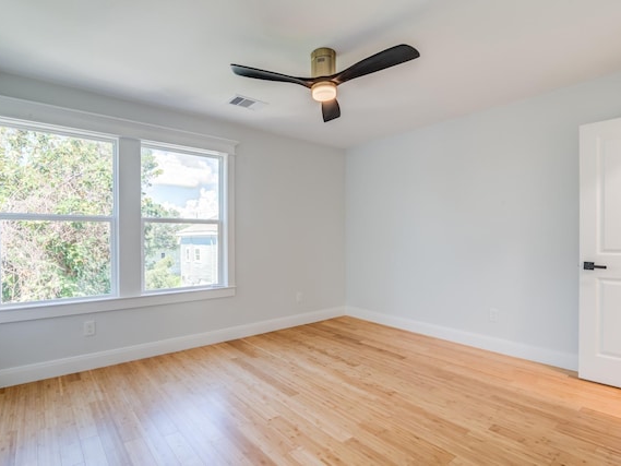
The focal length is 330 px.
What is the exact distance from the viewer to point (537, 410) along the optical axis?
236cm

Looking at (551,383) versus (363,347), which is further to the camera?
(363,347)

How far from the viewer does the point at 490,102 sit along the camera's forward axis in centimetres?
340

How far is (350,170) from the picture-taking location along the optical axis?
5.06 meters

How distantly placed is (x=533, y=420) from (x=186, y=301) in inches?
123

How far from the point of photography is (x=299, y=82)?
2.32 metres

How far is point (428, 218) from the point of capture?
4.14 metres

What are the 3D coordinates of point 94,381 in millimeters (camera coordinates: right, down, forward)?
(-1798, 1234, 2716)

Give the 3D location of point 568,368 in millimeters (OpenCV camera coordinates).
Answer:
(2283, 1202, 3065)

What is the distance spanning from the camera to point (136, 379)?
2.78 m

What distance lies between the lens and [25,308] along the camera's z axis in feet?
8.71

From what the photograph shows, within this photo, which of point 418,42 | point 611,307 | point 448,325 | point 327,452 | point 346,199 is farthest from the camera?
point 346,199

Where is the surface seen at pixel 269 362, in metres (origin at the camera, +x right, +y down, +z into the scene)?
(-0.40, 1.24, 3.18)

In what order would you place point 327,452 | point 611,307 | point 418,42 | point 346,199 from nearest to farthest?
point 327,452
point 418,42
point 611,307
point 346,199

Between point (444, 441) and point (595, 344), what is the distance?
175 centimetres

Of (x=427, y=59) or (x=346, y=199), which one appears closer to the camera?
(x=427, y=59)

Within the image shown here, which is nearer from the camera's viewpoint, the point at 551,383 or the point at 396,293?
the point at 551,383

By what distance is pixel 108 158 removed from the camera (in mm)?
3156

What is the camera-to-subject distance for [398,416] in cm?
227

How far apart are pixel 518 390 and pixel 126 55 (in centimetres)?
391

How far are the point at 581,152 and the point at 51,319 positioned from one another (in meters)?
4.68

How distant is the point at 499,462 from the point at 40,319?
3.43 metres

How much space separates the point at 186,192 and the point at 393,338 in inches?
114
